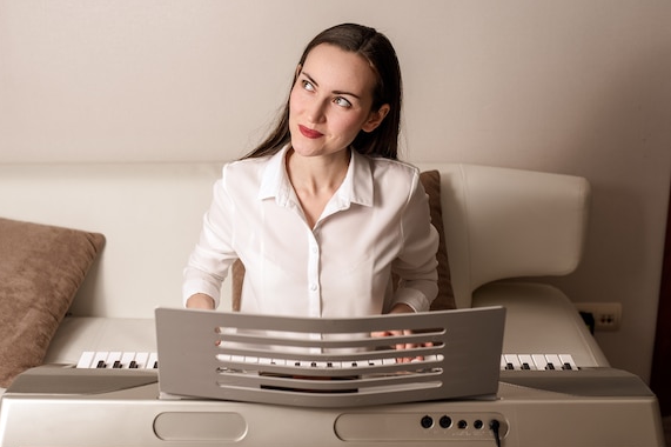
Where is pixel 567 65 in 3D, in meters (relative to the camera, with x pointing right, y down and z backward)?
(0.64, -0.44, -2.59)

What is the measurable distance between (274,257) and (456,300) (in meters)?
0.92

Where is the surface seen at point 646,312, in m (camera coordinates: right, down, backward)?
(0.97, 0.28, -2.91)

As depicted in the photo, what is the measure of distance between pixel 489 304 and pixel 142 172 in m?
1.03

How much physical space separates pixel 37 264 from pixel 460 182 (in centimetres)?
113

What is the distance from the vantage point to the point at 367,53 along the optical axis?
1.60m

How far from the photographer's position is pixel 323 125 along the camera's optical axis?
1601 mm

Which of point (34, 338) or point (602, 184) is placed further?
point (602, 184)

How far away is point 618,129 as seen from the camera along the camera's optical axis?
8.79ft

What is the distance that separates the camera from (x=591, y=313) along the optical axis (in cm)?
289

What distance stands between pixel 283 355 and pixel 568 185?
1466 millimetres

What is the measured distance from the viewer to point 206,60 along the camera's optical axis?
2535 mm

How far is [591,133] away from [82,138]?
144 centimetres

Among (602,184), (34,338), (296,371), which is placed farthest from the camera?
(602,184)

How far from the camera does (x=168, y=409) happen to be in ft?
4.30

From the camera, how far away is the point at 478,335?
4.14 ft

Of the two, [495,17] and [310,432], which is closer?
[310,432]

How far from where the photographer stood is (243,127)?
8.56ft

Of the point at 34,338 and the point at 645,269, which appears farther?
the point at 645,269

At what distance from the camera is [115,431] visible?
1319 millimetres

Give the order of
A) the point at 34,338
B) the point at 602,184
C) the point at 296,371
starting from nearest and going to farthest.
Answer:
the point at 296,371 → the point at 34,338 → the point at 602,184

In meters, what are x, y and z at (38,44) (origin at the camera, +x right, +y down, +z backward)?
(-0.80, -0.48, -2.51)

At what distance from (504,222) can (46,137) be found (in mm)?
1293
